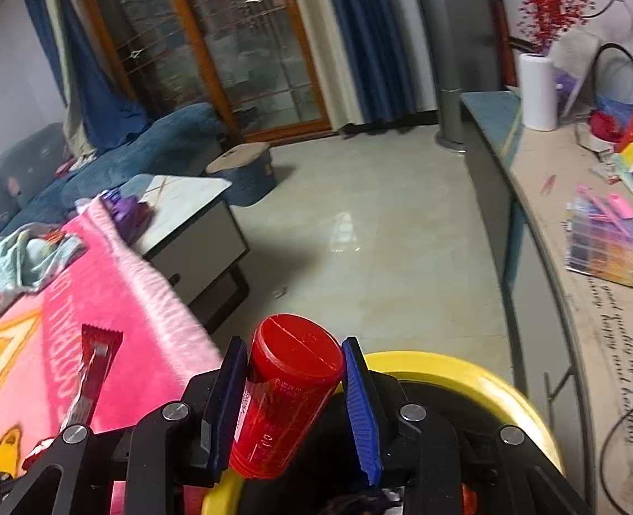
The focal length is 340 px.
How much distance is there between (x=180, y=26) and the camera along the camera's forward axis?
191.1 cm

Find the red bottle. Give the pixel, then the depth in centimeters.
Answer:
(286, 393), 10.5 centimeters

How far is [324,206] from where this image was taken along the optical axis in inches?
59.34

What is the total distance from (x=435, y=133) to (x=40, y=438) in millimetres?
2036

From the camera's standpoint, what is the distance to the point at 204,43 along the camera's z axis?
6.509 feet

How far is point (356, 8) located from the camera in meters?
1.420

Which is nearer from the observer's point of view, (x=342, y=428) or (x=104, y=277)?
(x=342, y=428)

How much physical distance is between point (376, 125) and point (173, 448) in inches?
87.15

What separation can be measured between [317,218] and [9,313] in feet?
3.905

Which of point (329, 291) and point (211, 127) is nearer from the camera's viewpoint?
point (329, 291)

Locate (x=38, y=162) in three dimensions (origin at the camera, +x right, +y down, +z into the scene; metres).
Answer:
(-2.365, -0.838, 2.095)

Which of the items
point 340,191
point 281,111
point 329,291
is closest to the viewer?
point 329,291

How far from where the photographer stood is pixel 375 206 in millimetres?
1399

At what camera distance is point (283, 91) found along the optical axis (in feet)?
7.307

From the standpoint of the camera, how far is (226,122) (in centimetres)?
235.9

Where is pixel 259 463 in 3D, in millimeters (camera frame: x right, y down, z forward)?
(-25, 96, 135)

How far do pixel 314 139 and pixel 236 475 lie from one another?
87.05 inches

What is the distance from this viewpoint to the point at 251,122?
8.073 ft
